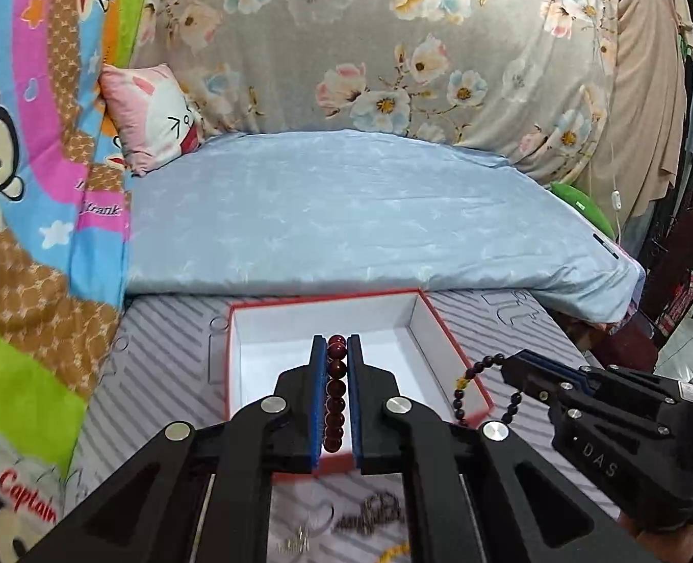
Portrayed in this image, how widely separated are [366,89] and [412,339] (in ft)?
3.038

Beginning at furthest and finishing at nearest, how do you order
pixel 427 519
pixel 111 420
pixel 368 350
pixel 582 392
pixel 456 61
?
pixel 456 61 > pixel 368 350 > pixel 111 420 > pixel 582 392 > pixel 427 519

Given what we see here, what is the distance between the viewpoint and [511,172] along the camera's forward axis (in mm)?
1071

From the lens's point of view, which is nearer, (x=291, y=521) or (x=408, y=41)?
(x=291, y=521)

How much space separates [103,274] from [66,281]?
2.50 inches

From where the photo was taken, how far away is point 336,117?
1022 millimetres

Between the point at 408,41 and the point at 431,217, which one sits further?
the point at 408,41

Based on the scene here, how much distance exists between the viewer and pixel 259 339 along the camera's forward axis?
14.33 inches

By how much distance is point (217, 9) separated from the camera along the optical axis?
652 millimetres

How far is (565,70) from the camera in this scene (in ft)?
2.552

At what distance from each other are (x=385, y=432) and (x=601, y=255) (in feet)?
2.918

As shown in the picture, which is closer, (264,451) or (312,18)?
(264,451)

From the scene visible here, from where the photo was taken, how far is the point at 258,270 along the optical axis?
0.427m

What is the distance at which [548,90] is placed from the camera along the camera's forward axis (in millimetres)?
861

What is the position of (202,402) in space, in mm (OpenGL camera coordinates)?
(-151, -130, -290)

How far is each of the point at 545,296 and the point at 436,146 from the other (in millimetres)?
763

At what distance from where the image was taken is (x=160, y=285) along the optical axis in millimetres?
389

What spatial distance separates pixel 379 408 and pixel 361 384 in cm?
1.1

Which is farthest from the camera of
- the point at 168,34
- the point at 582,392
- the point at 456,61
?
the point at 456,61

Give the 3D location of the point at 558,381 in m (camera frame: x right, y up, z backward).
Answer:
(0.114, -0.055, -0.136)

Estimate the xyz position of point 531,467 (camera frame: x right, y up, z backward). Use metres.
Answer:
(0.041, -0.041, -0.051)

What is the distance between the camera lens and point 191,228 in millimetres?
491

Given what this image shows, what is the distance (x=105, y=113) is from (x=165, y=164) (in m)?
0.253
